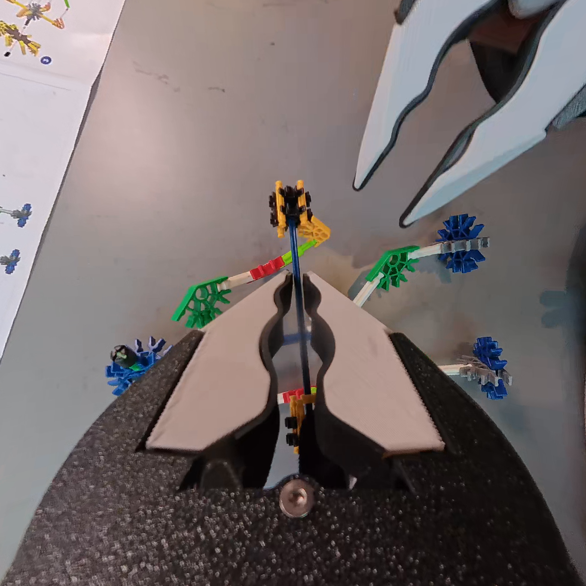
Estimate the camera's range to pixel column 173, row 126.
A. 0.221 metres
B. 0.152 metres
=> A. 0.221 metres
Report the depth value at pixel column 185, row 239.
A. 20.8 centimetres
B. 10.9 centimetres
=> A. 20.8 centimetres
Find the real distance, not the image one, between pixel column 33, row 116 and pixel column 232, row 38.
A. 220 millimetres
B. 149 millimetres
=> B. 149 millimetres
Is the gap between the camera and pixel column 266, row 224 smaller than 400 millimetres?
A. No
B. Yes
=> B. Yes
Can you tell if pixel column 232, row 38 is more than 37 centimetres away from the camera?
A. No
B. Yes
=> A. No
